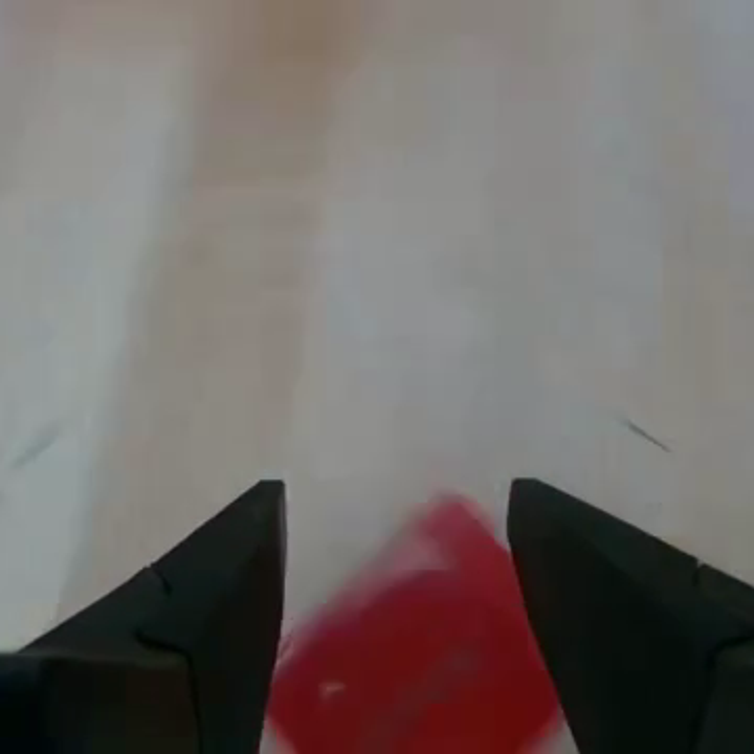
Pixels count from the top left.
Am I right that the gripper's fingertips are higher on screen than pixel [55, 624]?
yes
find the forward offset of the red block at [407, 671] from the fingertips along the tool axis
1.5 cm
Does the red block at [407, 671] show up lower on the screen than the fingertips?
yes
